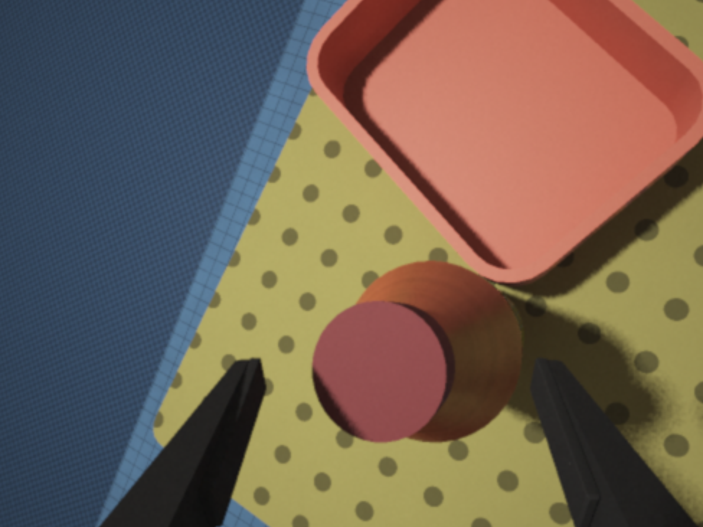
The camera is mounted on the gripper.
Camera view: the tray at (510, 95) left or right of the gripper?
Right for the tray at (510, 95).
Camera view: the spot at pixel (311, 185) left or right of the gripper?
Left for the spot at pixel (311, 185).
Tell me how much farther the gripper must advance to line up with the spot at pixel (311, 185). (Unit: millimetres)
224 mm or so.
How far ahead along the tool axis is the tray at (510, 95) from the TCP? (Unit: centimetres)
Estimated 22.0 cm.
